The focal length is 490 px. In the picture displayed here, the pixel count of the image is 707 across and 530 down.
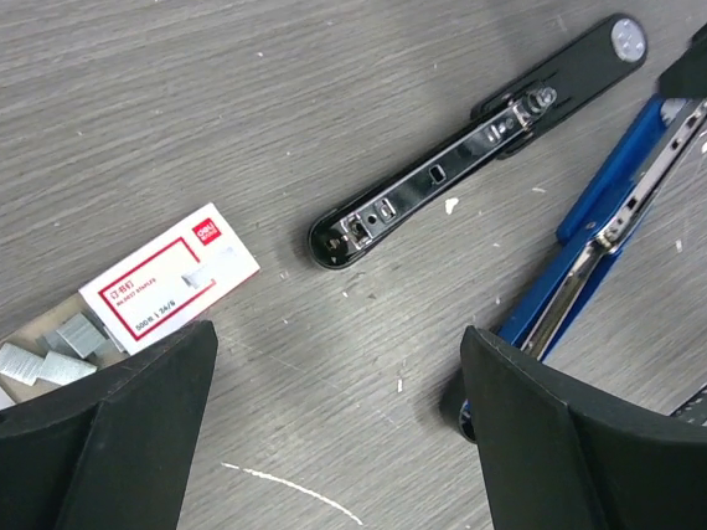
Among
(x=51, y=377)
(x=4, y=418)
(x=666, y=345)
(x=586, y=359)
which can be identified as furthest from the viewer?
(x=666, y=345)

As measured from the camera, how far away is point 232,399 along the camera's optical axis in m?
0.230

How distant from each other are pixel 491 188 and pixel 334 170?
99 millimetres

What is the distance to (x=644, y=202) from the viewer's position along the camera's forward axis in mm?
300

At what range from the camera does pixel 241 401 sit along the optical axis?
0.231m

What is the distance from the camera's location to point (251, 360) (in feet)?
0.770

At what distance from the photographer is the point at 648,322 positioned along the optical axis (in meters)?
0.327

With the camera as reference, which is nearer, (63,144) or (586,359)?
(63,144)

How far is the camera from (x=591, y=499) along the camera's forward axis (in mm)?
73

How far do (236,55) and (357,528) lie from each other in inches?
9.80

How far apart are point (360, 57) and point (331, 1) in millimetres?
34

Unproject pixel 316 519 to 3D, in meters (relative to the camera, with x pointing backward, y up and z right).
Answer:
(-0.238, -0.127, -0.018)

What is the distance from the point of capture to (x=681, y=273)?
34.2cm

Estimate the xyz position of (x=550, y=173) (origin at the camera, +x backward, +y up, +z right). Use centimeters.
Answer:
(-31.0, 5.8, 12.4)

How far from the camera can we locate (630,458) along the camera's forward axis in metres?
0.063

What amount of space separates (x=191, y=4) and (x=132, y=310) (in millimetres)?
154

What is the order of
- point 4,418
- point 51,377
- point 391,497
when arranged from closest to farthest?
point 4,418 → point 51,377 → point 391,497

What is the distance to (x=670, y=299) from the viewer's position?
1.102ft

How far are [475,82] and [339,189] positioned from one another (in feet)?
0.372

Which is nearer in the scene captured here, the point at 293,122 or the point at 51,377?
the point at 51,377

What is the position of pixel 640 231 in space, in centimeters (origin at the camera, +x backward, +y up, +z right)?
(-33.3, 2.3, 19.5)

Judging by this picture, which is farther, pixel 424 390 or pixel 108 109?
pixel 424 390

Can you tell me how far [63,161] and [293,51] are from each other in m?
0.126
